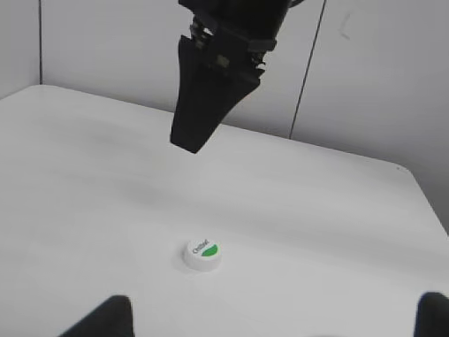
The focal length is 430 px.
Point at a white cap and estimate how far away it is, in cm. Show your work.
Pixel: (203, 252)
Edges: (183, 254), (221, 254)
Size in pixels = 221 - 183 = 38 px
Actual size ≈ 3.3 cm
Distance from the camera = focal length * actual size / size in pixels = 430 * 3.3 / 38 = 37.3 cm
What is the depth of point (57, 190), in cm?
43.6
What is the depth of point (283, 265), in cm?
40.3
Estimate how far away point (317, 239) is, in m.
0.458
